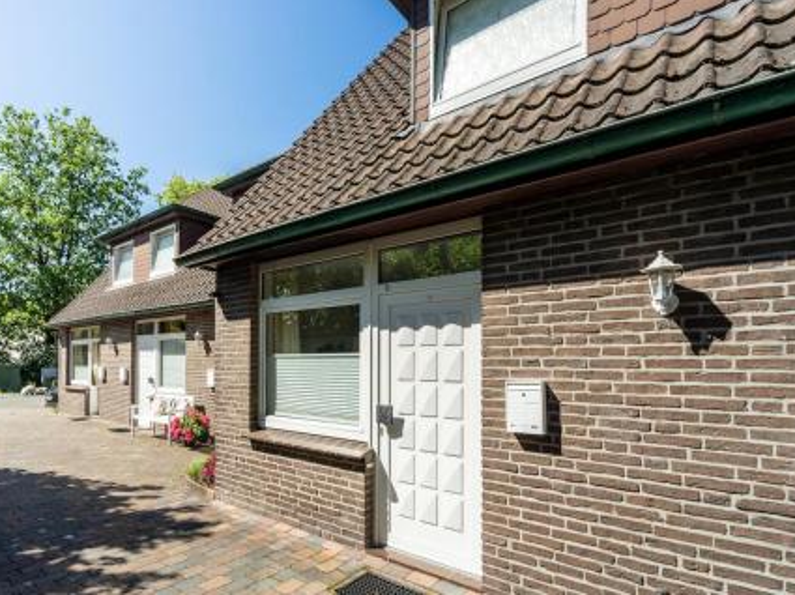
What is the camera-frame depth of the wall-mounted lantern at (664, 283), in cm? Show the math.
Edge pixels: (664, 251), (657, 314)
Real size across the view ≈ 37.5 cm
Apparent size = √((664 - 657)² + (314 - 251)²) = 63 px
Focal length ≈ 520 px
Distance = focal length × real size / apparent size = 520 × 37.5 / 63 = 309.5 cm
